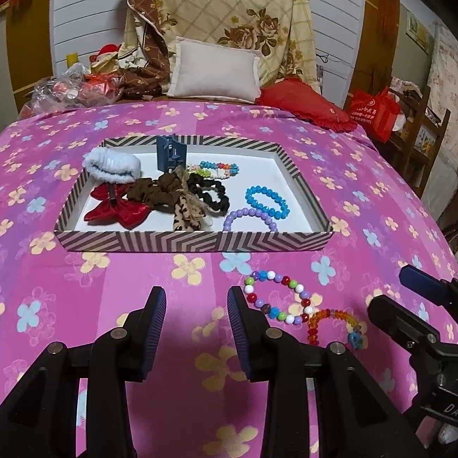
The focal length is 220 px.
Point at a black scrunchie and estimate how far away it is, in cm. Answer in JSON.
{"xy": [194, 180], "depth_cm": 26.9}
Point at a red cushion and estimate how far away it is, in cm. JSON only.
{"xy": [294, 96], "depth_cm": 65.9}
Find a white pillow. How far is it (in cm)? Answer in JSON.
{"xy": [208, 70], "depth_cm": 73.5}
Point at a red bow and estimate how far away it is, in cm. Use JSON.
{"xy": [129, 214], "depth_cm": 25.0}
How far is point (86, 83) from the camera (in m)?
0.662
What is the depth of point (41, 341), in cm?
15.8
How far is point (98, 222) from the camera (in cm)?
25.9
